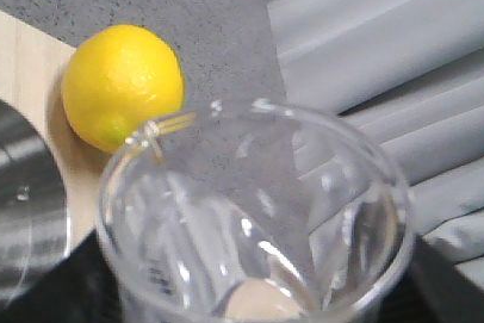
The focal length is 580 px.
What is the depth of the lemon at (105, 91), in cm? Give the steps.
Physical size ~ 6.9 cm
Edge pixels: (66, 117), (171, 49)
Size in pixels = sqrt((171 - 66)**2 + (117 - 49)**2) = 125 px
Depth = focal length * physical size / size in pixels = 580 * 6.9 / 125 = 32.0 cm
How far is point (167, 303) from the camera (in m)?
0.075
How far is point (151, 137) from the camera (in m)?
0.106
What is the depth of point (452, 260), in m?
0.538
